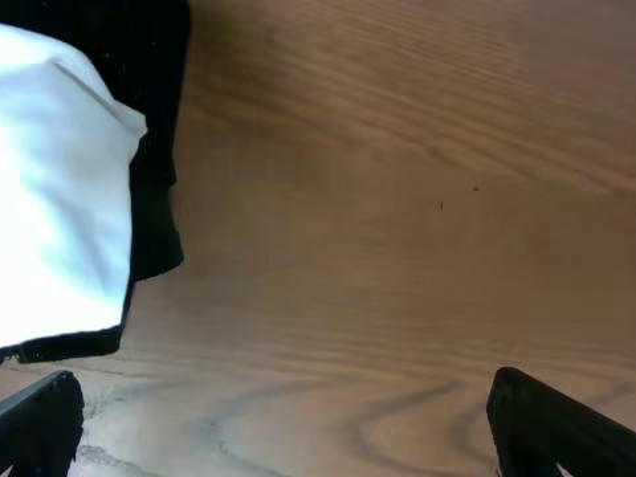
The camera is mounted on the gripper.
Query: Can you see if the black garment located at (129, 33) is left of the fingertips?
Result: Yep
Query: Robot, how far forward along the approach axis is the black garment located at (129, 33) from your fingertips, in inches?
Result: 8.9
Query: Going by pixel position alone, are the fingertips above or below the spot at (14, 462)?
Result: Above
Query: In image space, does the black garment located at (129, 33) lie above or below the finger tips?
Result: Above
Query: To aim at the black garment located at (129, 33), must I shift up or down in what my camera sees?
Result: up
